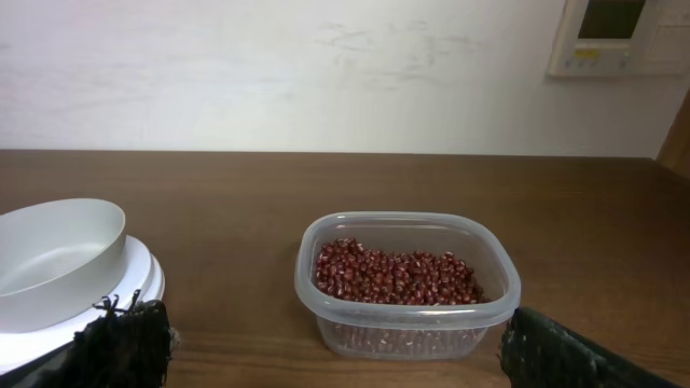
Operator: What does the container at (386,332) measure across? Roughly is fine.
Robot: Around 0.16 m
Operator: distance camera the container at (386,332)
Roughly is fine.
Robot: Around 0.24 m
